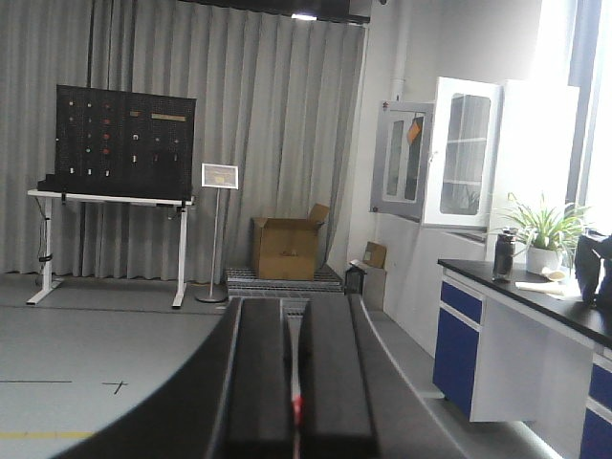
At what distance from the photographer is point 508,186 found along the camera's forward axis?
255.1 cm

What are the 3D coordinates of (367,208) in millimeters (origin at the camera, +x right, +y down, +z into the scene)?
(686, 2, 4417)

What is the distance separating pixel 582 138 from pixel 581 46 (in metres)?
0.576

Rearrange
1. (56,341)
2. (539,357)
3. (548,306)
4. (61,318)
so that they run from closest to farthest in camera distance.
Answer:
(548,306), (539,357), (56,341), (61,318)

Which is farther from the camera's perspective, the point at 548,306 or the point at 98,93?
the point at 98,93

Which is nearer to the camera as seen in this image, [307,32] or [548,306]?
[548,306]

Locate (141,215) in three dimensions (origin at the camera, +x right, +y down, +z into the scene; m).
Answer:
(-1.350, 0.061, 4.180)

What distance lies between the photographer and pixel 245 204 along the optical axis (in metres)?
4.401

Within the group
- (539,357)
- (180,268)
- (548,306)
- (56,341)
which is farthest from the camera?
(180,268)

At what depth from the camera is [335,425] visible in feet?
0.239

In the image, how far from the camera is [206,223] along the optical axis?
4289 millimetres

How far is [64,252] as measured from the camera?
4.137 m

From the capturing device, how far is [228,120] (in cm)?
424.1

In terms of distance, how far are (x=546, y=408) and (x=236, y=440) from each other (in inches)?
100.55

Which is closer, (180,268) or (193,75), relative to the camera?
(180,268)

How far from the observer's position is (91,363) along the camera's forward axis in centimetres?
259.4

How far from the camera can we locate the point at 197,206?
4.264 metres

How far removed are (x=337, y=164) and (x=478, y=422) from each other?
2.615 metres

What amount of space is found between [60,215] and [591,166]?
3.998 metres

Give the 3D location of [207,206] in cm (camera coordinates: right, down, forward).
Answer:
(-78.1, -2.4, 427.7)

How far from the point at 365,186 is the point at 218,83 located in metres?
1.629

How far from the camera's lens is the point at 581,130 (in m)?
2.908

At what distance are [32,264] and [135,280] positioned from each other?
864mm
